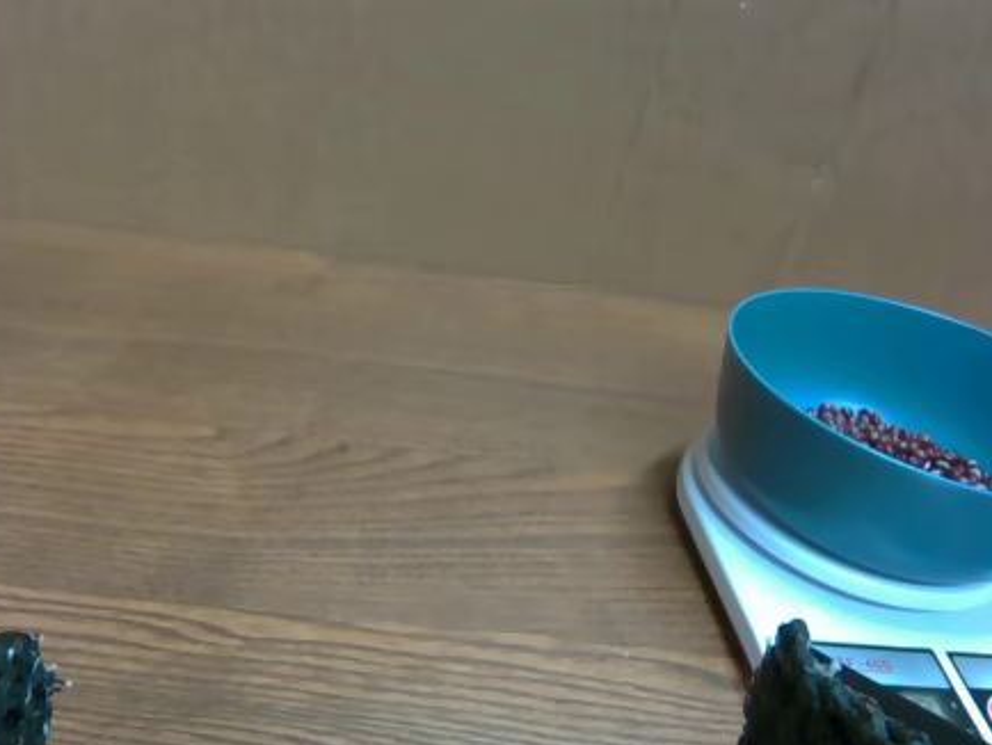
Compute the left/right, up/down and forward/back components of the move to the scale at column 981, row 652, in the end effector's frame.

Move the gripper 23.4 cm right, 14.8 cm down and 15.7 cm forward.

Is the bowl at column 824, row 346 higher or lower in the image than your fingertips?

The bowl at column 824, row 346 is higher in the image.

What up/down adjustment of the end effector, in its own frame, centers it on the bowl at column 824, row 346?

The gripper's vertical error to the bowl at column 824, row 346, expressed in its own frame, is 7.0 cm down.

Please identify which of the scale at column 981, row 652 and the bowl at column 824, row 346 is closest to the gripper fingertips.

The scale is the nearer one.

